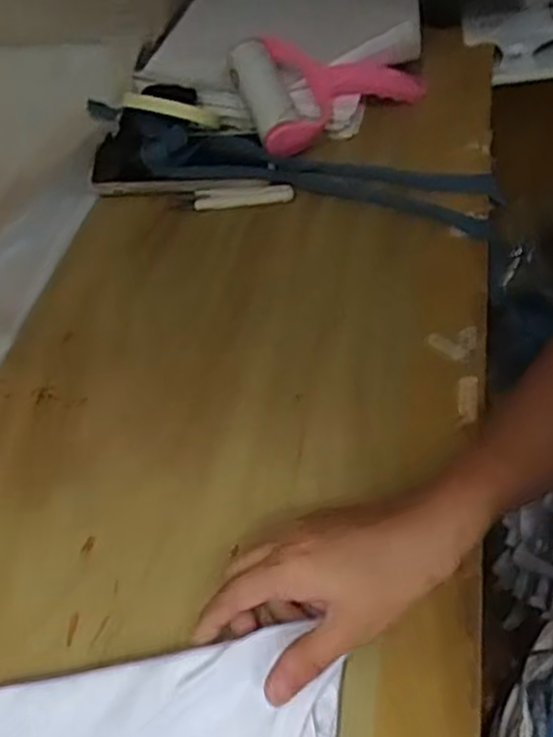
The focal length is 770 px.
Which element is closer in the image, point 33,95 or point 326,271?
point 326,271

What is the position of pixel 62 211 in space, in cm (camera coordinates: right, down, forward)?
(-18.3, -13.4, 65.5)

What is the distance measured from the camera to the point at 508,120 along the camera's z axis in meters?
0.943

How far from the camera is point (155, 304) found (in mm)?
586

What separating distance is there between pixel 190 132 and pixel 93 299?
186mm

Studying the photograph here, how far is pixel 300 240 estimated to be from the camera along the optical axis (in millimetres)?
623

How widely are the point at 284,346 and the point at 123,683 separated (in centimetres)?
26.0

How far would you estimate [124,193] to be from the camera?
65.4 cm

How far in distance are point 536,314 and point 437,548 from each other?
617 mm

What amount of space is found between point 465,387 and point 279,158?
279mm

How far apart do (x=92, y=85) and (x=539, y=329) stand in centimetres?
57.9

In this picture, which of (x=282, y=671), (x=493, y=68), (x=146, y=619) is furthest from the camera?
(x=493, y=68)

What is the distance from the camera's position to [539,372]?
414mm

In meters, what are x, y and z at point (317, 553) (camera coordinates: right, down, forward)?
(0.019, 0.084, 0.353)

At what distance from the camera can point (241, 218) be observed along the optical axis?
63.8 cm

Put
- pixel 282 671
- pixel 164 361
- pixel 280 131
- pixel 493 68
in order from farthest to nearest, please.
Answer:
1. pixel 493 68
2. pixel 280 131
3. pixel 164 361
4. pixel 282 671

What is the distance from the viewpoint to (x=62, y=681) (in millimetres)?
377

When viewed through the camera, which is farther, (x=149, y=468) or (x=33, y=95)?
(x=33, y=95)

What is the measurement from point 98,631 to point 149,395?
0.546 ft

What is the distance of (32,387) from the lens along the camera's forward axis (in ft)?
1.692

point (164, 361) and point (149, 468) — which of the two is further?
point (164, 361)

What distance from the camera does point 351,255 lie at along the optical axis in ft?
1.996

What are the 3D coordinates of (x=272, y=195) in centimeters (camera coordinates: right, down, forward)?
(-0.3, -14.7, 64.9)
